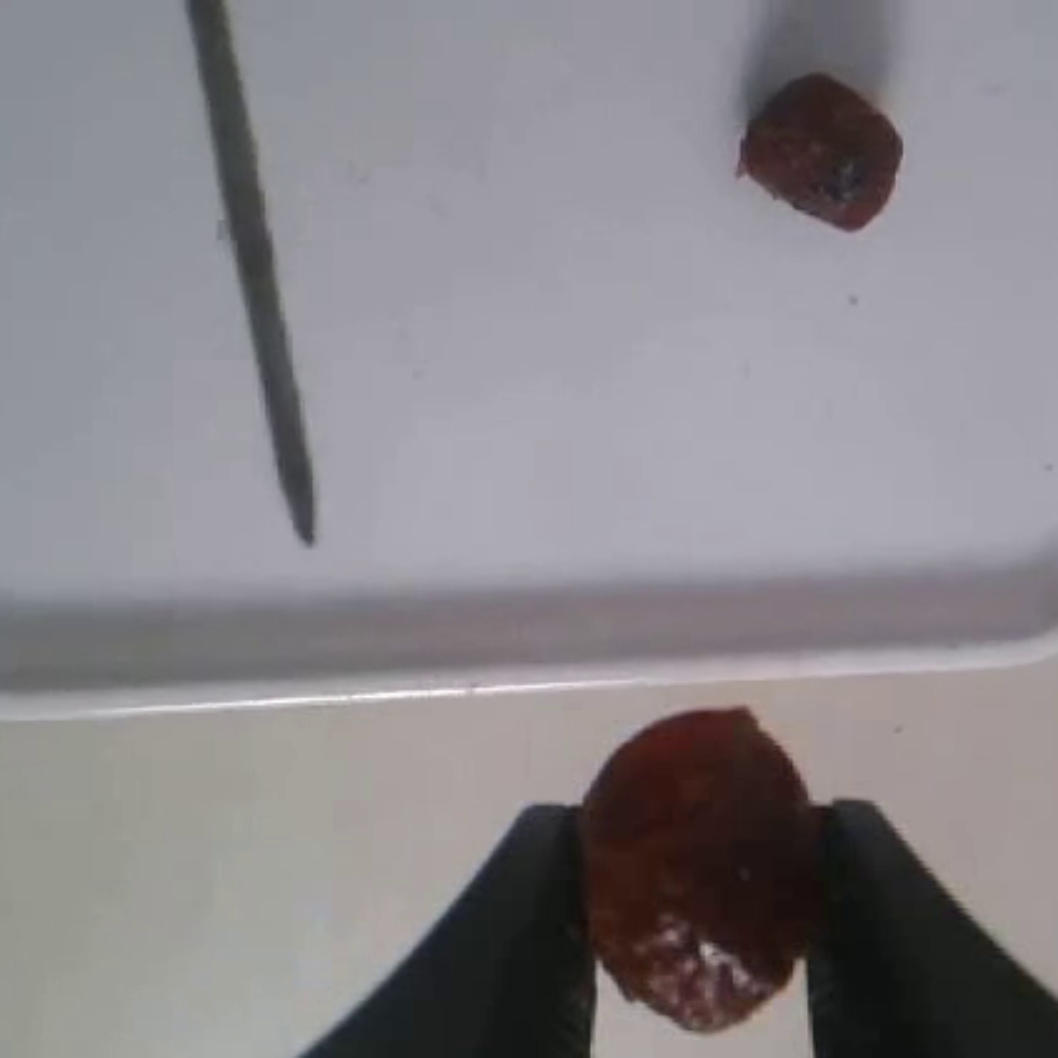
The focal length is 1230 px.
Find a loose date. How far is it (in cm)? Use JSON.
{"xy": [821, 151], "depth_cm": 21.6}
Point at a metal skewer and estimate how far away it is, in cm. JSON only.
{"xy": [258, 276], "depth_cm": 22.8}
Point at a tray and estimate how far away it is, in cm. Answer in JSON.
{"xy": [516, 624], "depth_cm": 25.8}
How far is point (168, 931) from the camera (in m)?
0.271
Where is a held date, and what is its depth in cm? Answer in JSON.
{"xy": [696, 904], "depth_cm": 10.8}
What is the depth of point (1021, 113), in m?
0.240
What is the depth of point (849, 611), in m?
0.270
